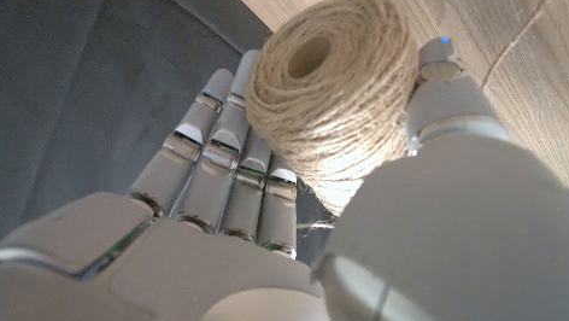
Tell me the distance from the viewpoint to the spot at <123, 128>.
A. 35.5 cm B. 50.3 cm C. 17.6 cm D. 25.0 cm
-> B. 50.3 cm
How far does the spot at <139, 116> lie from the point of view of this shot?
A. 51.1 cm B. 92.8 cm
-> A. 51.1 cm
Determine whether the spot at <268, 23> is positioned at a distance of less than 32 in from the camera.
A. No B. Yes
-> B. Yes
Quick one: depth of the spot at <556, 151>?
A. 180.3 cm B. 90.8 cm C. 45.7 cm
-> C. 45.7 cm
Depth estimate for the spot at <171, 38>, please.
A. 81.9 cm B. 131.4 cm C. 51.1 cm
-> C. 51.1 cm
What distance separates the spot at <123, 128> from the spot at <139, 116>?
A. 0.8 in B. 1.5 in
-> B. 1.5 in
